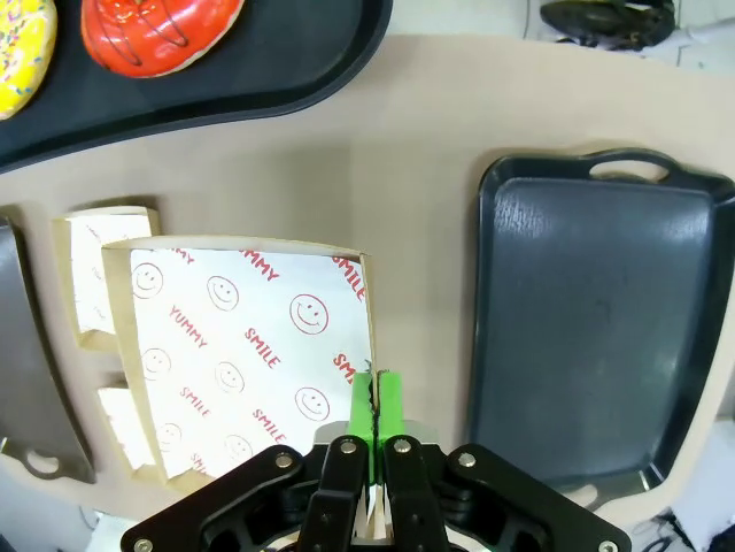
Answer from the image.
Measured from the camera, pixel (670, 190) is 31.4 cm away.
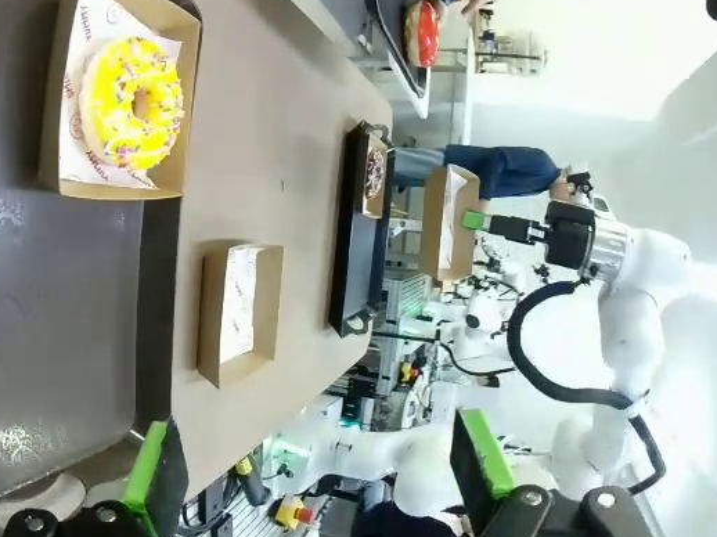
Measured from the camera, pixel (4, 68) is 22.4 cm away.
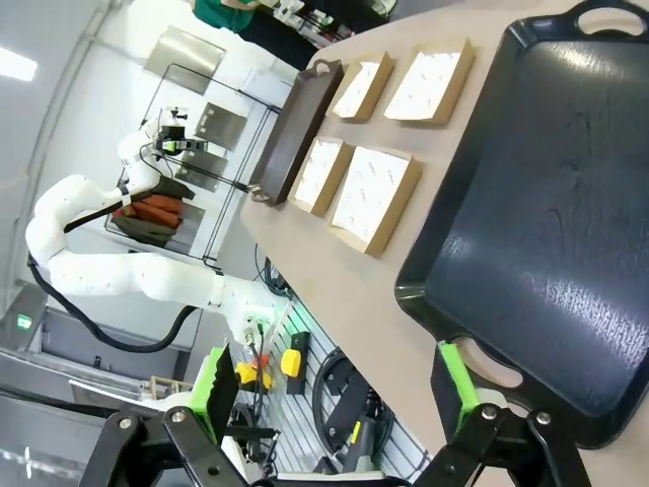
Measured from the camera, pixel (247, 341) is 98.1 cm away.
